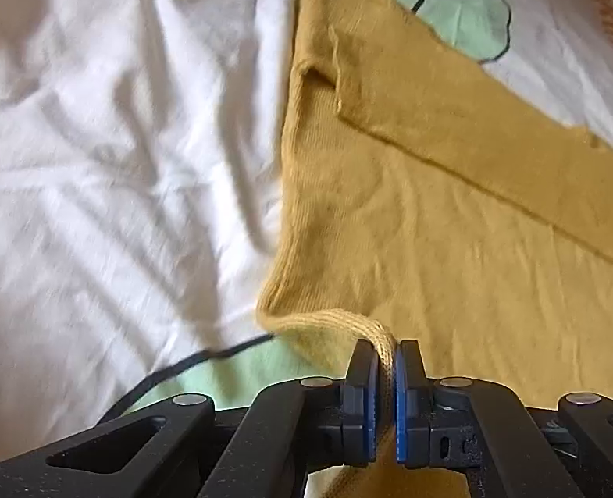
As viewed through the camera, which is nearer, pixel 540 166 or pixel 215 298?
pixel 215 298

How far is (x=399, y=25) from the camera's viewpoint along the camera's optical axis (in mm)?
423

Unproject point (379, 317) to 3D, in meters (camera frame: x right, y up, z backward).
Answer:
(0.033, -0.031, -0.262)

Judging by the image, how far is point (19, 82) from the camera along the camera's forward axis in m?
0.222

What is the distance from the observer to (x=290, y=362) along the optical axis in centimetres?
22.5

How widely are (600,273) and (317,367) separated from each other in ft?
0.854

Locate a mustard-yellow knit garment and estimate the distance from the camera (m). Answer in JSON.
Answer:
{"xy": [472, 231], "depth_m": 0.338}

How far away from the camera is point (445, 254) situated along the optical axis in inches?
12.34

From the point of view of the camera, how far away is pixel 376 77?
1.183 ft

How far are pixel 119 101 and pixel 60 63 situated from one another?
1.38 inches

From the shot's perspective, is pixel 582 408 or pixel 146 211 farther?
pixel 146 211

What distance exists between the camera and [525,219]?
1.219ft

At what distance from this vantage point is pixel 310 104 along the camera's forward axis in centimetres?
32.0

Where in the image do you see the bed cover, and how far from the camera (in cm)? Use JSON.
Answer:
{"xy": [45, 29], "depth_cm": 24.5}

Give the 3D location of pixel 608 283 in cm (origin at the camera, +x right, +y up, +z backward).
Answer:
(21.8, -2.7, -38.3)

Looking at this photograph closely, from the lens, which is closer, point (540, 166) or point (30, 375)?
point (30, 375)

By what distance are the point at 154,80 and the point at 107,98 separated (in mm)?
29

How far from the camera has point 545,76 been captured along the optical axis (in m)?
0.529

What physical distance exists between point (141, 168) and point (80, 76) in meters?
0.056
